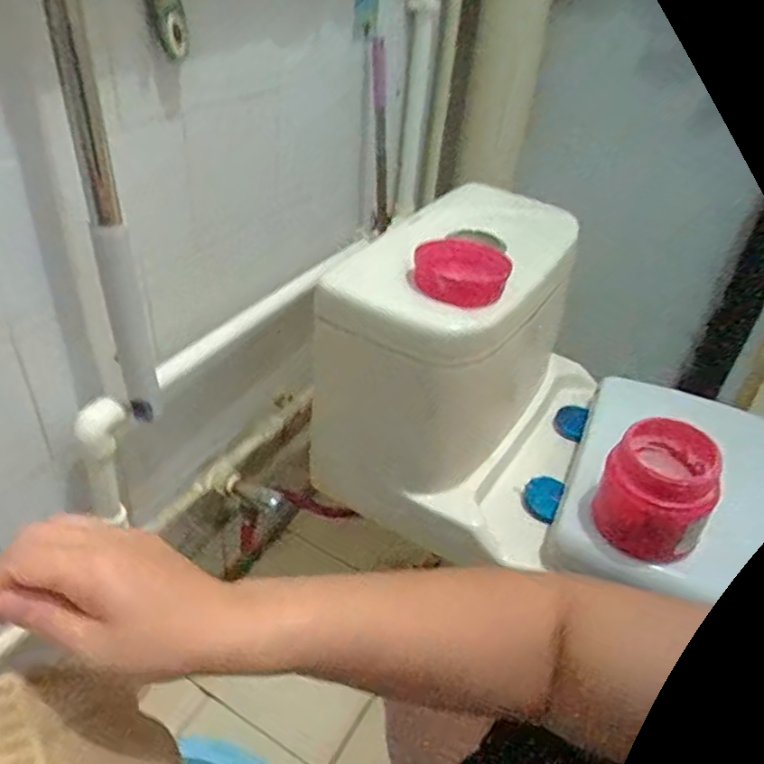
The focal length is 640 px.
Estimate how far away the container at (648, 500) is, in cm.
61.3
